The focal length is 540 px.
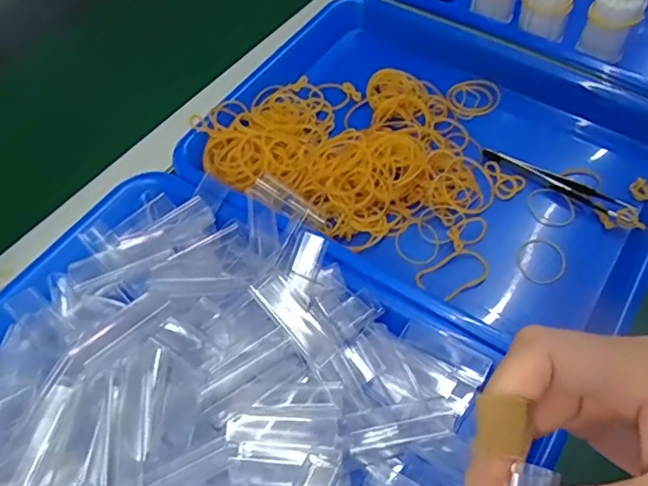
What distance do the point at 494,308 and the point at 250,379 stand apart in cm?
16.5

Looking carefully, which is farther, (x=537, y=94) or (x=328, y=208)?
(x=537, y=94)

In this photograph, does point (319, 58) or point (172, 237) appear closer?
point (172, 237)

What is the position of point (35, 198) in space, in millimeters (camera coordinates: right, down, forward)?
(-558, -83, 1127)

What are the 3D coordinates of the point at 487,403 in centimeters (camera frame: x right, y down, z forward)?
(5.3, 5.2, 17.0)

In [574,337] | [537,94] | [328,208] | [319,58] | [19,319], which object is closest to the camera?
[574,337]

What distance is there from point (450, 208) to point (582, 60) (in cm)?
17.0

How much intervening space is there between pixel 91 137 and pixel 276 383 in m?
1.002

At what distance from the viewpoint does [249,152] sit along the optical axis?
1.327 ft

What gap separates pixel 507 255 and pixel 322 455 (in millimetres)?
187

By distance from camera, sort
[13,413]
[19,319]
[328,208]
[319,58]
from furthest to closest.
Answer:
[319,58] → [328,208] → [19,319] → [13,413]

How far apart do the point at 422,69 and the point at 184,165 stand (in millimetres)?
225

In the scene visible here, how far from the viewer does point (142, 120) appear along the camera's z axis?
3.696 feet

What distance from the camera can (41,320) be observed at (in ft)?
1.066

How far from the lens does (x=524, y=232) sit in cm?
37.9

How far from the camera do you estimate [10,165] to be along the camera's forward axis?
1107 mm

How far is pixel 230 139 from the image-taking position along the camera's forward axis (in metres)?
0.419

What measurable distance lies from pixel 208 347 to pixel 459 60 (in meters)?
0.321

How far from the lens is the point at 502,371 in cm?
17.2

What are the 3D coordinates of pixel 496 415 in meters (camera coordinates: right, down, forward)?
(0.055, 0.055, 0.168)

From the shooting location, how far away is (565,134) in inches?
17.37

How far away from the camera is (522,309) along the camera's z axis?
1.132 feet
